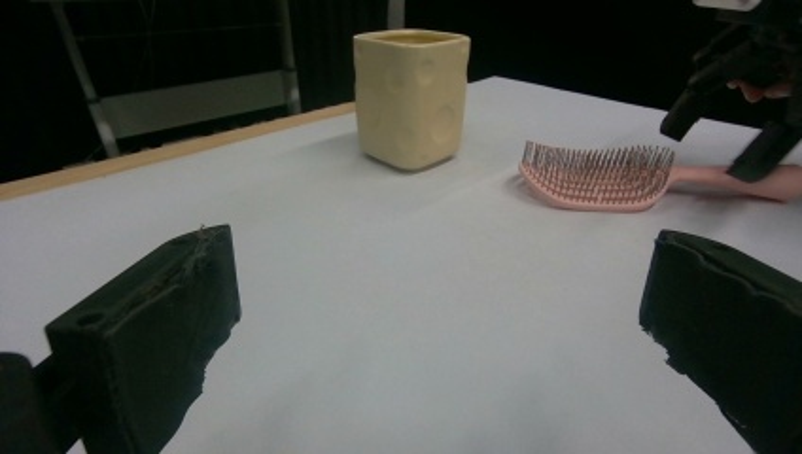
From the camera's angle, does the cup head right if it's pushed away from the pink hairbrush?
No
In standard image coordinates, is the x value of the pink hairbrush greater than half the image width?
Yes
